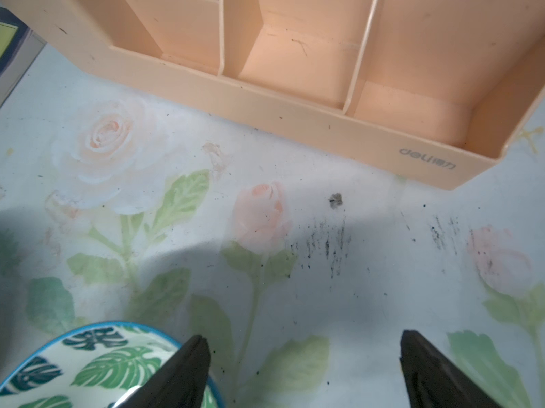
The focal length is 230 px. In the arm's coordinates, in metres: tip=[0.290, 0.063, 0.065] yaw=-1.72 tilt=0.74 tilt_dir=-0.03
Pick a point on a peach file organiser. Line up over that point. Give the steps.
Peach file organiser: pixel (322, 116)
Spot straight below the gripper: (308, 318)
Offset right in the image ≈ 0.012 m
Offset up in the image ≈ 0.110 m
Image right, in the arm's axes = (cos(yaw), sin(yaw)) = (cos(-1.72), sin(-1.72)) = (-0.149, -0.989)
Image up, in the arm's axes = (-sin(yaw), cos(yaw)) = (0.989, -0.149)
Move = offset right × image right + offset up × image up = 0.012 × (-0.149, -0.989) + 0.110 × (0.989, -0.149) = (0.107, -0.028) m
Goal = tip + move = (0.290, 0.063) + (0.107, -0.028) = (0.397, 0.035) m
Length of the move = √(0.107² + (-0.028)²) = 0.111 m
Lined up to begin with (within 0.02 m)? 0.111 ≥ 0.02, so no
